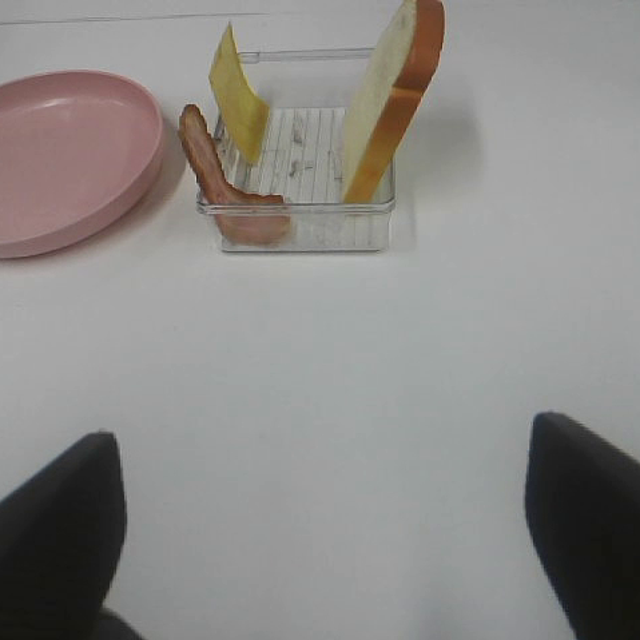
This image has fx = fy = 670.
The crust at (409, 87): how far above or below the gripper axis, as the wrist camera sees it? Answer in cm. Round it. -> up 5
In the left-right direction, how far is the crust at (409, 87) from the fingers? Answer in cm. Round it. -> right 7
how far in front of the tool tip is the crust at (409, 87), along the approach
Answer in cm. Round it. Just the number. -> 33
